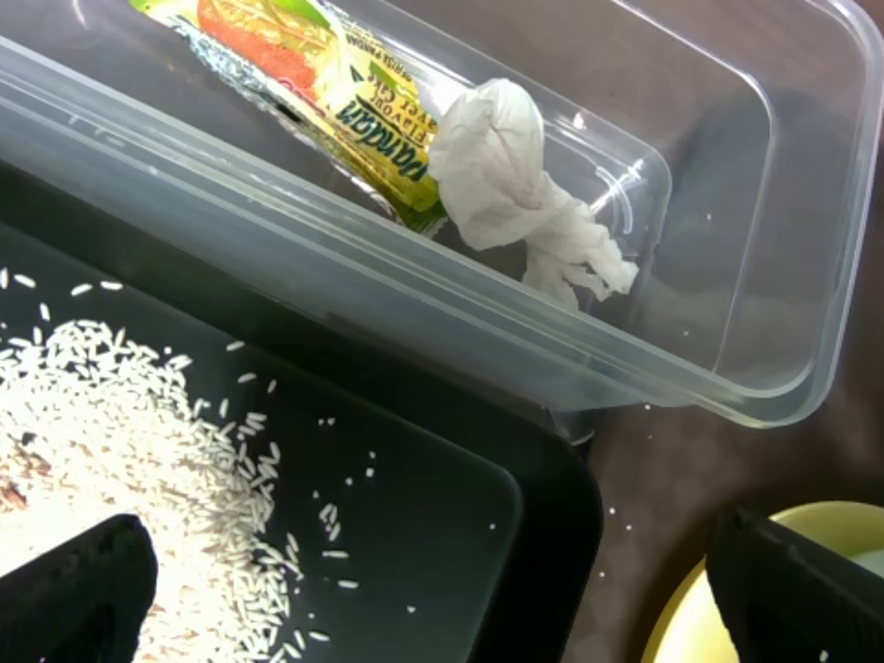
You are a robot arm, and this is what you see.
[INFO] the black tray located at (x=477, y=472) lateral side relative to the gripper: right
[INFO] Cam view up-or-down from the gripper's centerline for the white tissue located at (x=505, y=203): up
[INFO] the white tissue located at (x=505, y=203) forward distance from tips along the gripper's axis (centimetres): 12.1
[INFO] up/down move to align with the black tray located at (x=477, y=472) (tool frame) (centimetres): down by 7.0
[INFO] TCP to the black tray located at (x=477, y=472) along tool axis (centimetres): 10.4
